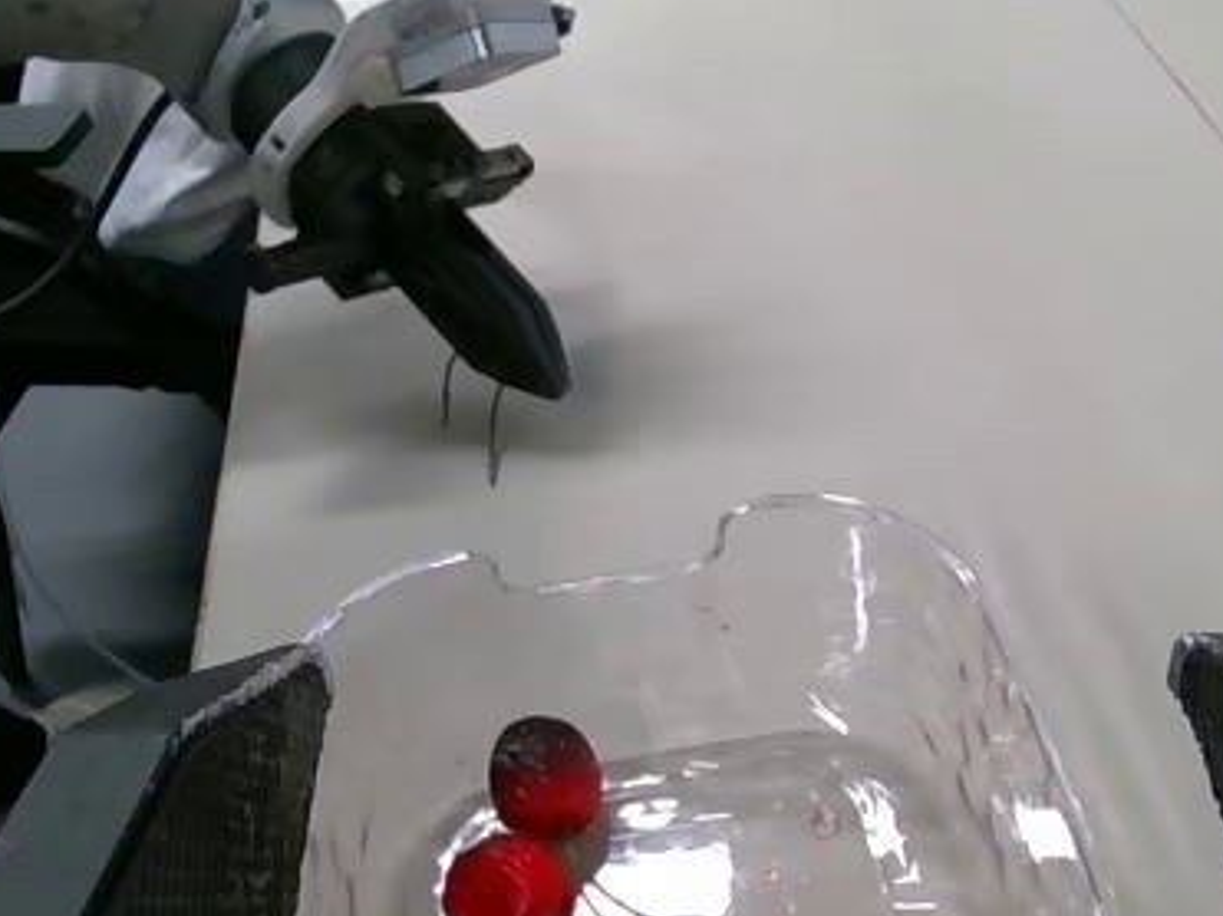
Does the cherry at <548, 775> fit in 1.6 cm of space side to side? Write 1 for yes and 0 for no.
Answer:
0
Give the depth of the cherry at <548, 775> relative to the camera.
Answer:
0.317 m.
